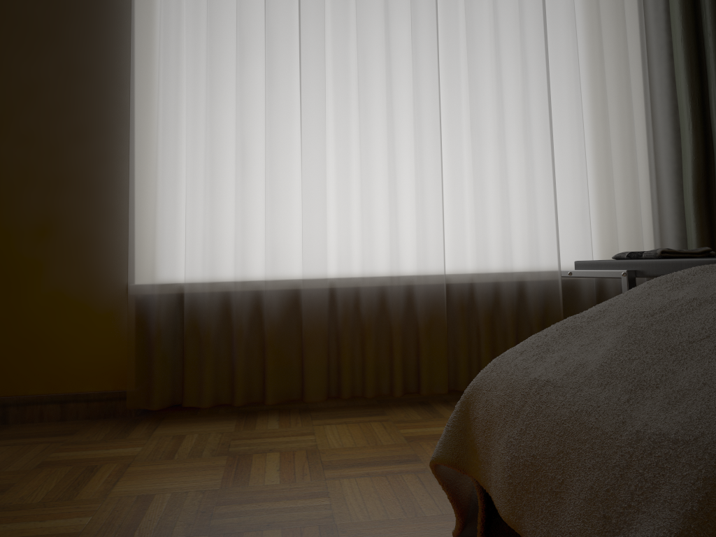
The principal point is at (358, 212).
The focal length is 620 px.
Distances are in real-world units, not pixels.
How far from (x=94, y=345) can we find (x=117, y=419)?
0.91 feet

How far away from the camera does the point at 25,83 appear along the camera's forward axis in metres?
2.29

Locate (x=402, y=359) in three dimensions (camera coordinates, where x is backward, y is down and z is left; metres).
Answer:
(-2.28, 0.54, -0.16)

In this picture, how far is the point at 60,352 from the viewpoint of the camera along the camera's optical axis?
2228 millimetres

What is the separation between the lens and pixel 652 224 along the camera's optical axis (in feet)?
8.22

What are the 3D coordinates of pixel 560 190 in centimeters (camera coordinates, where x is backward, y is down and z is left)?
(-247, -9, -81)

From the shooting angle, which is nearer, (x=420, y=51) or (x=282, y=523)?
(x=282, y=523)

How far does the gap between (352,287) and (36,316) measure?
3.76 ft

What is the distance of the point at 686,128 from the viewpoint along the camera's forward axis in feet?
7.99

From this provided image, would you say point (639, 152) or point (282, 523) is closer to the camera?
point (282, 523)

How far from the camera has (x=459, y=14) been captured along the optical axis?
2.46 m

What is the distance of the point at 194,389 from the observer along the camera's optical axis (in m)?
2.19

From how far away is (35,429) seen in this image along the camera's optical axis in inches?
82.7

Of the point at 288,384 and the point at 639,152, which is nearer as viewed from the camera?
the point at 288,384

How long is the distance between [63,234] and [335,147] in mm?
1052

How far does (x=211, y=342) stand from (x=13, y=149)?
1.02 m

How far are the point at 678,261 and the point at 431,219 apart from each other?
104cm

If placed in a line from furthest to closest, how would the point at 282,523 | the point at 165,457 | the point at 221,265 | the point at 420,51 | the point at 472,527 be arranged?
1. the point at 420,51
2. the point at 221,265
3. the point at 165,457
4. the point at 282,523
5. the point at 472,527

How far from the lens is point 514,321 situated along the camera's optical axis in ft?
7.71

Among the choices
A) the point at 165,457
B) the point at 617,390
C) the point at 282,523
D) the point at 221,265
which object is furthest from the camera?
the point at 221,265

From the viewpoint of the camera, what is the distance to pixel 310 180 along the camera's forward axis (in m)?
2.29

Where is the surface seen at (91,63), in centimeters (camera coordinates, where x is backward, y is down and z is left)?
(-233, -56, 101)

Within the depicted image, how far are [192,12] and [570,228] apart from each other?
168cm
